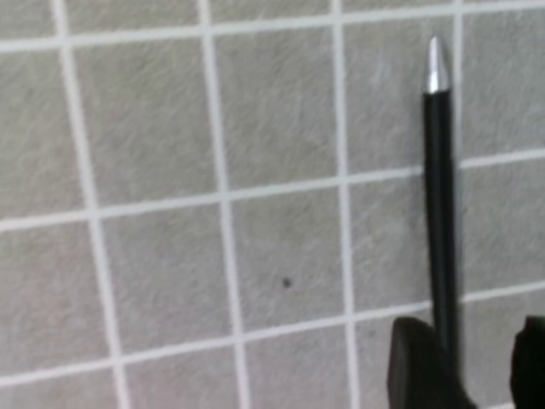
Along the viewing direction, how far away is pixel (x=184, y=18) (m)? Roughly 0.155 m.
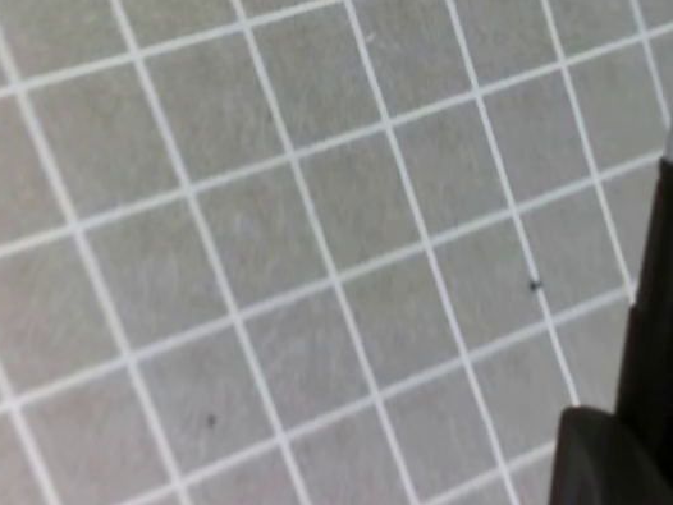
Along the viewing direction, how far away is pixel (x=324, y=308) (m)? Roughly 0.297 m.
